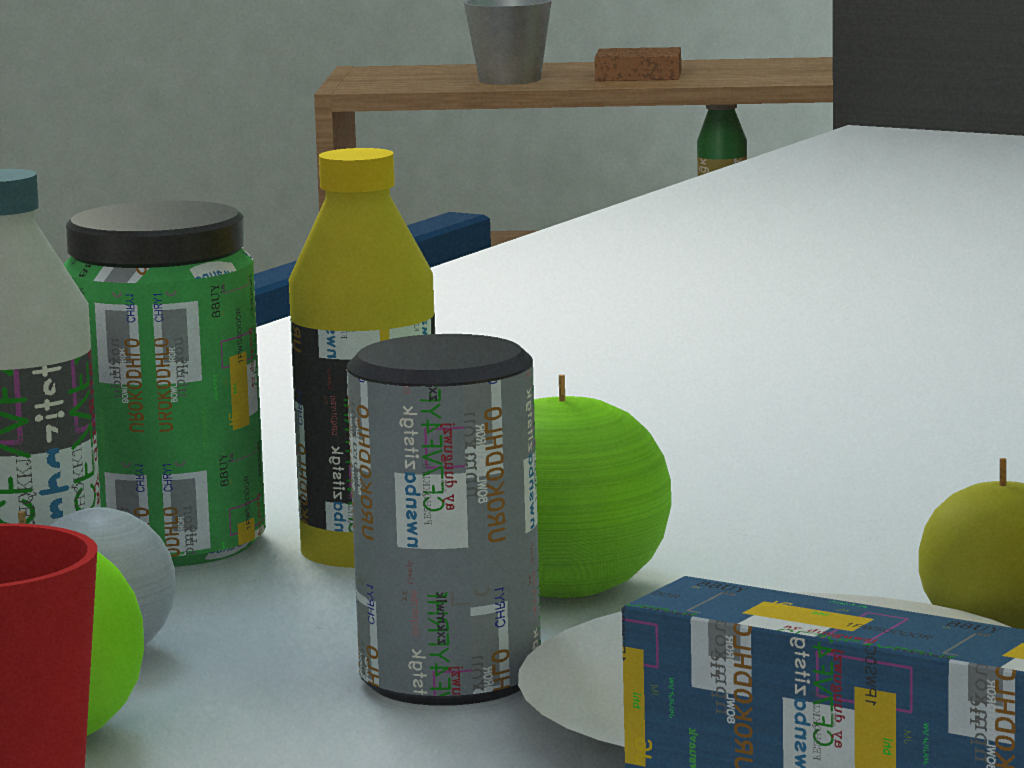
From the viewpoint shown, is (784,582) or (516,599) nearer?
(516,599)

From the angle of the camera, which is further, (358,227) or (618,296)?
(618,296)

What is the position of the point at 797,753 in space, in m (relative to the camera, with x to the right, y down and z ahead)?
(0.084, 0.109, 0.984)

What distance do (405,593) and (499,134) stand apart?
181.11 inches

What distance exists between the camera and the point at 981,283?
186.5 centimetres

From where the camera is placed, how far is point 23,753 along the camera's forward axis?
3.342 feet

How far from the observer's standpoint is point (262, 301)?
2.689 metres

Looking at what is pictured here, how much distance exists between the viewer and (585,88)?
3.103m

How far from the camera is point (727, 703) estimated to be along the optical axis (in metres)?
0.994

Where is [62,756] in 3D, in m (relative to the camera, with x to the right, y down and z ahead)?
(-0.139, 0.115, 1.029)

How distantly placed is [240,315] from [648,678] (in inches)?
15.51

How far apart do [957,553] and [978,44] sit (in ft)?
3.919

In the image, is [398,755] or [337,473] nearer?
[398,755]

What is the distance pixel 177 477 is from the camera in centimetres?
134.8

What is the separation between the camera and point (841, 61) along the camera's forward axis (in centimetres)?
241.6

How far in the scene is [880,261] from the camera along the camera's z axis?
193.4 centimetres

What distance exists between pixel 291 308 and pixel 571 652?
232 millimetres

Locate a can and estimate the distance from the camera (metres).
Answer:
[444, 516], 1.162 metres
